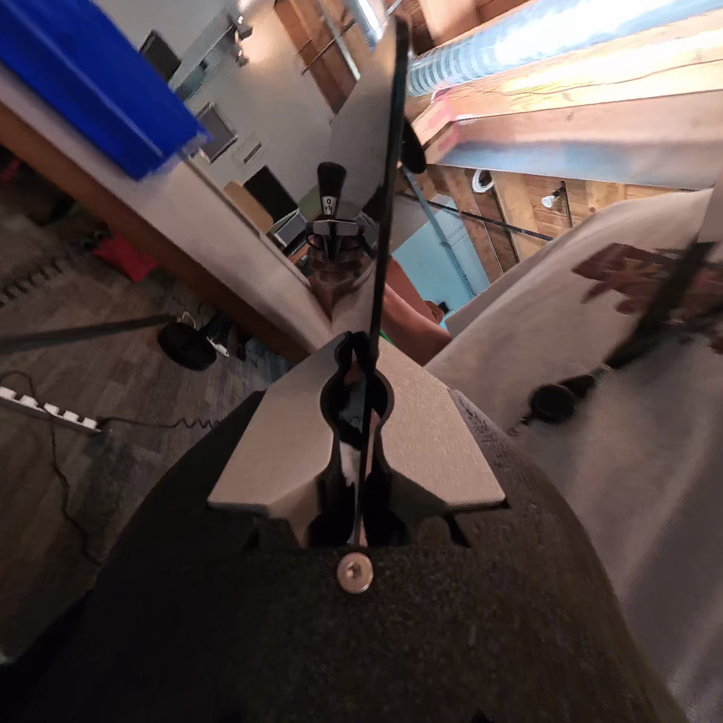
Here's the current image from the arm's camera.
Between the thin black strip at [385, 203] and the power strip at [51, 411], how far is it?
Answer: 156.3 cm.
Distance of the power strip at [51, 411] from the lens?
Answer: 112.0 cm.
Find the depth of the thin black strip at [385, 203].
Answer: 9.1 cm.
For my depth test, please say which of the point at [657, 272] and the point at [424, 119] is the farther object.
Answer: The point at [424, 119].
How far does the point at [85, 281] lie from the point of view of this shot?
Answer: 175.2 cm.
